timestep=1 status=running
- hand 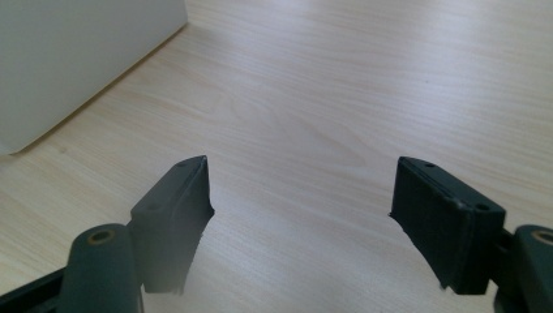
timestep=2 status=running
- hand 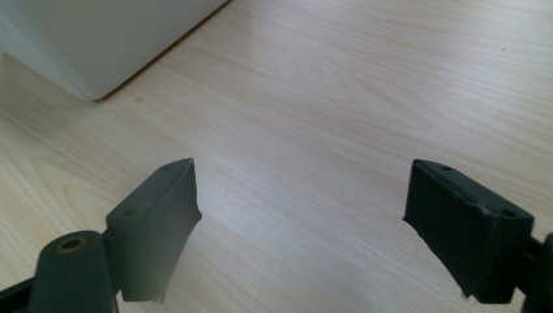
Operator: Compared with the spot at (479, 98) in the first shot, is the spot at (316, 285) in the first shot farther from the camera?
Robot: no
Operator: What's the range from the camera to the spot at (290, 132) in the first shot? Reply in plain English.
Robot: 21.4 centimetres from the camera.
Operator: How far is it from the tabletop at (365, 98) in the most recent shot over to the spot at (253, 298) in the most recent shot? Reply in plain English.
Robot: I'd say 15.5 centimetres.
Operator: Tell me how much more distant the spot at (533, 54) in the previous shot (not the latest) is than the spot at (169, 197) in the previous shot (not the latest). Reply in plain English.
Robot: The spot at (533, 54) in the previous shot (not the latest) is farther by 19.0 centimetres.
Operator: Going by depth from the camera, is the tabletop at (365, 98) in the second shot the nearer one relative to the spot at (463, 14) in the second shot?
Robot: yes
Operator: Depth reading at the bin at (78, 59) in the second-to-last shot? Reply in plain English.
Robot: Close to 21.4 centimetres.
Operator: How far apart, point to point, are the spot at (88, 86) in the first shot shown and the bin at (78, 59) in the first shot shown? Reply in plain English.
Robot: Roughly 2.3 centimetres.
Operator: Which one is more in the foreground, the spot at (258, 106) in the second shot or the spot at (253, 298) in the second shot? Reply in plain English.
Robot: Should be the spot at (253, 298) in the second shot.
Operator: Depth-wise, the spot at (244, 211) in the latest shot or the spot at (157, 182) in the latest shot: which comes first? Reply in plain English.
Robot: The spot at (157, 182) in the latest shot is in front.
